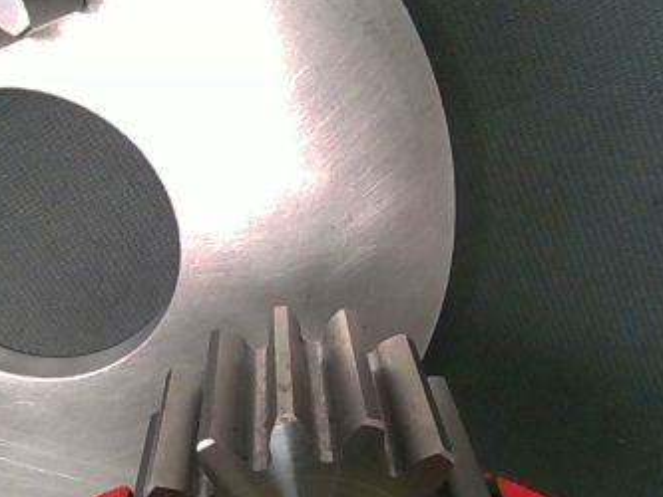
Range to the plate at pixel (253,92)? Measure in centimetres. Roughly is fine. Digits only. 11
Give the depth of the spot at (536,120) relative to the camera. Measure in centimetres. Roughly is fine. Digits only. 12
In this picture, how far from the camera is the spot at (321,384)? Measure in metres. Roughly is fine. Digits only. 0.09
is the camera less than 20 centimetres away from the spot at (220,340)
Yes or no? yes
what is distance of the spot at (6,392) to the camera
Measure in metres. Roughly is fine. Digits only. 0.13
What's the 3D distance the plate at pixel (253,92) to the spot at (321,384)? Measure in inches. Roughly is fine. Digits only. 2
